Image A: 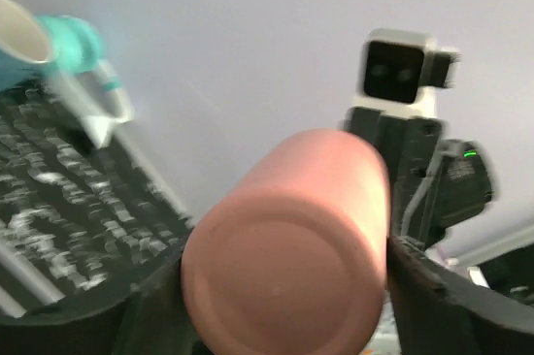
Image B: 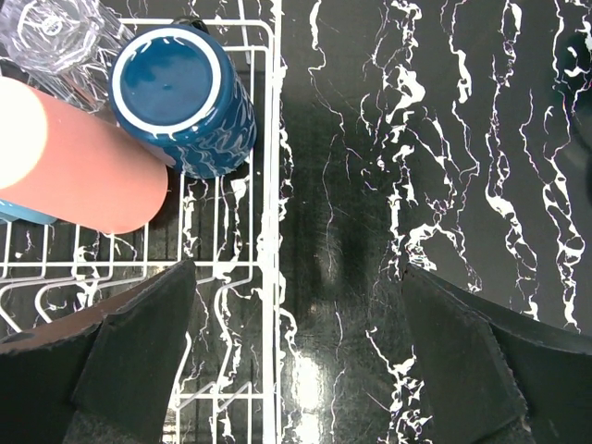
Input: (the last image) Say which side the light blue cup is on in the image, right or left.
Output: left
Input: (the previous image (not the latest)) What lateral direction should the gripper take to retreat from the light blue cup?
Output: right
